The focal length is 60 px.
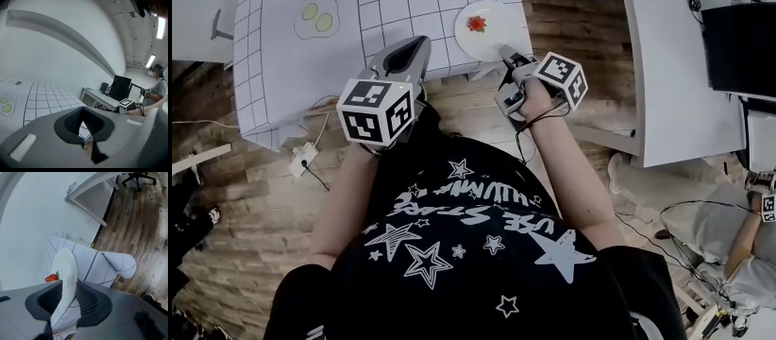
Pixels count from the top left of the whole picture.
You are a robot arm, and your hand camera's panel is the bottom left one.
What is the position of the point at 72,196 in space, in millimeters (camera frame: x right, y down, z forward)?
(-82, -585, 447)

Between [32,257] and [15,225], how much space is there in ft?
1.296

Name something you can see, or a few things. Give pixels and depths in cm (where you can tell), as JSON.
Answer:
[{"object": "strawberry", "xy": [51, 278], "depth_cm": 14.2}, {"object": "plate", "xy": [65, 263]}]

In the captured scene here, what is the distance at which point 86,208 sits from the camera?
64.7 centimetres

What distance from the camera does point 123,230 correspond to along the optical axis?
73.4 cm

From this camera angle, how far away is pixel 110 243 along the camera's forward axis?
0.848m

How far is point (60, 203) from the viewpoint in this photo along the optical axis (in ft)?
1.565

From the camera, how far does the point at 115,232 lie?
2.655ft

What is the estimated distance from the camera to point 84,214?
701 millimetres

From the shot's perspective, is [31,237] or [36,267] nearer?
[31,237]

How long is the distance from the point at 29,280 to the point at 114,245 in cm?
127.5

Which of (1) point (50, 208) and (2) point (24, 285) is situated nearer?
(1) point (50, 208)

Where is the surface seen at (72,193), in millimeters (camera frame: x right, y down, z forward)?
(-75, -565, 393)

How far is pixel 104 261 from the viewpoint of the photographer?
112 millimetres

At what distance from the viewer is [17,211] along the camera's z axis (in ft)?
0.870

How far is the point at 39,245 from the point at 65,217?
17.09 inches

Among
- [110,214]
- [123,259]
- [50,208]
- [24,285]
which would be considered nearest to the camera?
[123,259]

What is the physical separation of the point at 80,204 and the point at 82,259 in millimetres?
748
